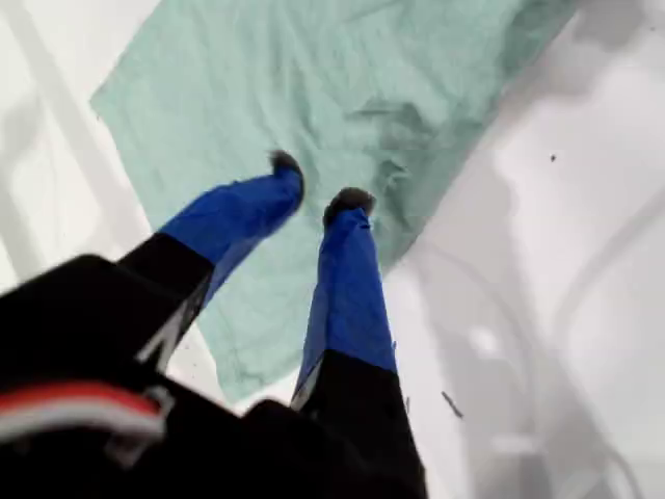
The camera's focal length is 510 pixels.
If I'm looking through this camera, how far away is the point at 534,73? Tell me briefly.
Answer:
The point at 534,73 sits about 24.9 cm away.
